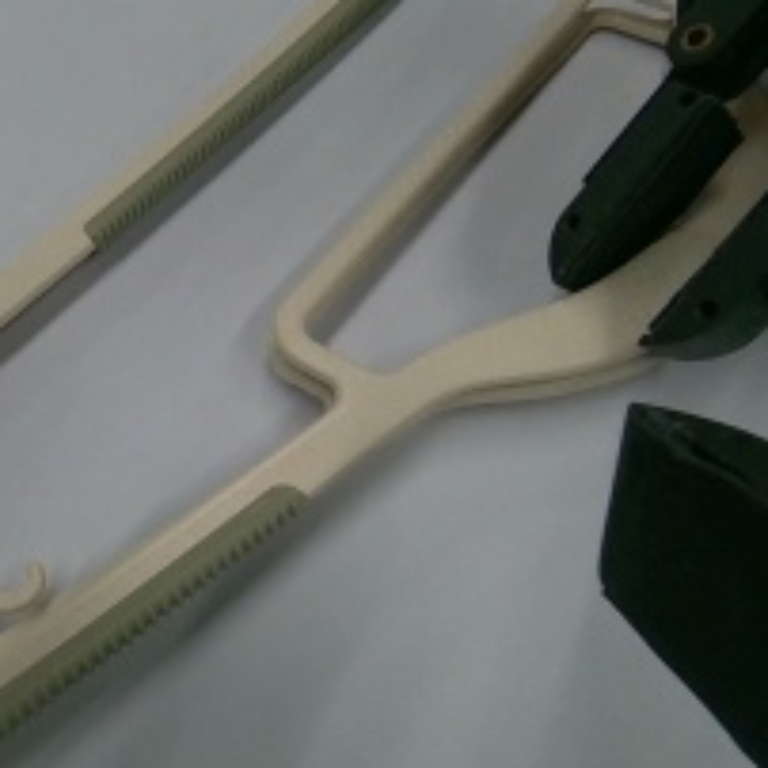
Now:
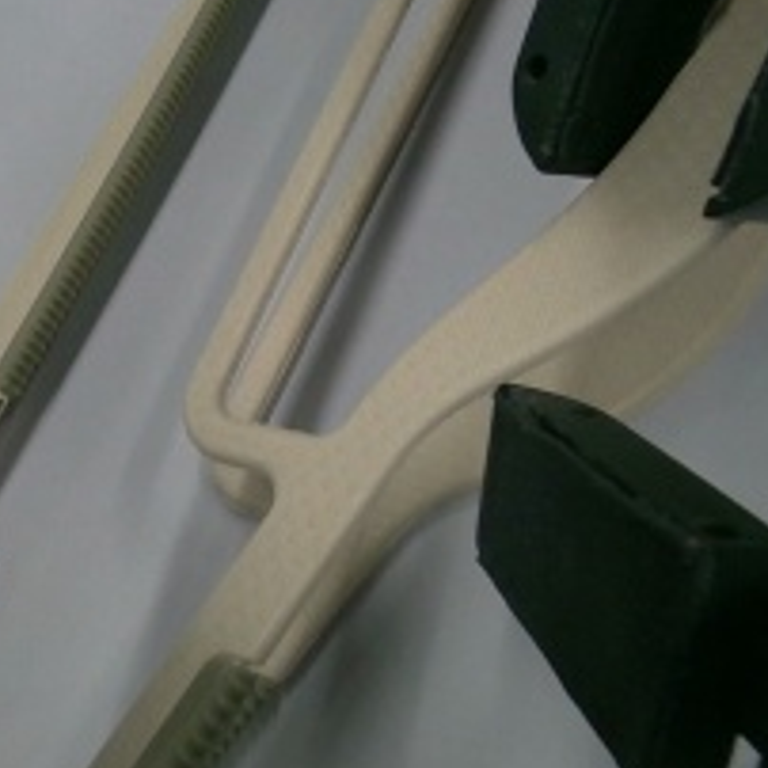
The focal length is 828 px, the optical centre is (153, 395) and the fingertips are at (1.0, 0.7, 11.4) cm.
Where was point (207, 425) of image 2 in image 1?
[293, 340]
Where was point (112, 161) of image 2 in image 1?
[235, 91]
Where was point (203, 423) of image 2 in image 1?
[290, 339]
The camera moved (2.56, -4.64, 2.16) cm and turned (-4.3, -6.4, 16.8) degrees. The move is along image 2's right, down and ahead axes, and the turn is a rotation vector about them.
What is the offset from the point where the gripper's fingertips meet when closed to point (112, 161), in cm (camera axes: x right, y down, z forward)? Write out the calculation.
Same point in image 1: (235, 91)
Lens distortion: small
Without the rotation = (235, 91) rotated by (4.3, 6.4, -16.8) degrees = (227, -10)
Parallax in y = -10 - 161 = -171 px
Pixels from centre = -10 - 395 = -405 px
Depth = (focal length · move down - pixels from centre · move ahead) / parallax = (828 · (-4.64) - (-405) · 2.16) / (-171) = (-3841.92 - (-874.8)) / (-171) = -2967.12 / (-171) = 17.4 cm
Right of the camera = (x - centre x) · depth / focal length = (112 - 153) · 17.4 / 828 = -0.9 cm
Down from the camera = (y - centre y) · depth / focal length = (161 - 395) · 17.4 / 828 = -4.9 cm
Offset = (right, down, depth) - fingertips = (-0.9, -4.9, 17.4) - (1.0, 0.7, 11.4) = (-1.9, -5.6, 6.0) cm
Would closing now pinch that exact spot? no
